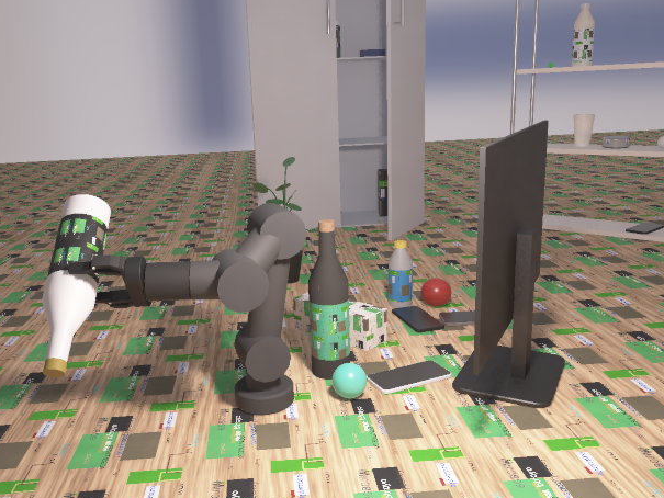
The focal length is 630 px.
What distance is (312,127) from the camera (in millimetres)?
2347

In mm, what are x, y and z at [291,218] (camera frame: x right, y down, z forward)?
(-66, -49, 1013)

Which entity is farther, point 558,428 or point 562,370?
point 562,370

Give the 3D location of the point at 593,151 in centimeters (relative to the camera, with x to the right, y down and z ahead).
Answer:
(88.1, -32.9, 218.0)

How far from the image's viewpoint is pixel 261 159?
2.353 m

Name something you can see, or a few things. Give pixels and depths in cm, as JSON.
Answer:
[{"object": "bottle", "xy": [72, 289], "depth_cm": 91.1}, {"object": "monitor", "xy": [509, 274], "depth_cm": 108.7}, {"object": "phone", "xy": [408, 376], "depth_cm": 118.6}, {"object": "ball", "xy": [349, 381], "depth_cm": 109.4}]

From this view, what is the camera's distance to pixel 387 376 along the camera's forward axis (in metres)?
1.187

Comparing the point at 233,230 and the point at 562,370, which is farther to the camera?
the point at 233,230

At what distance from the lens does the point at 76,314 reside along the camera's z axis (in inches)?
35.76

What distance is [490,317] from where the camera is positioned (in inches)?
38.31

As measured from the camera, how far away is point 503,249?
1.018m

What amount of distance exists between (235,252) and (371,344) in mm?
464

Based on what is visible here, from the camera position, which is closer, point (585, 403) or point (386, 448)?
point (386, 448)

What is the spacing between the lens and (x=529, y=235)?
1.097 meters

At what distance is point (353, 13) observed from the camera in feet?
8.336

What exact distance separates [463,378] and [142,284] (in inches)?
23.92

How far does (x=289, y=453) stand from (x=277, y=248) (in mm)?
320

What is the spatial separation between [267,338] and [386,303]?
611 mm
